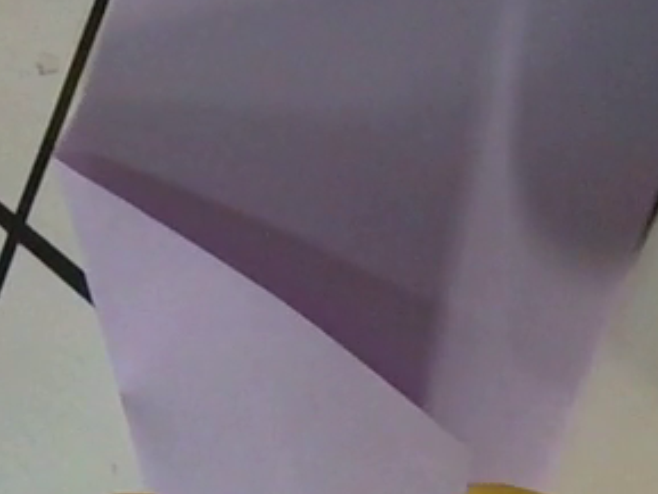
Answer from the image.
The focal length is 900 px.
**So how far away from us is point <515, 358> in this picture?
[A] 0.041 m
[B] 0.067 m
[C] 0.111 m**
C

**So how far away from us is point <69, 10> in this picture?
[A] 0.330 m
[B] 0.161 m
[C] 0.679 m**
B

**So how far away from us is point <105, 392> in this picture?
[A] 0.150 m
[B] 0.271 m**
A

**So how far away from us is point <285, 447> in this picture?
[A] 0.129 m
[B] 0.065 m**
A

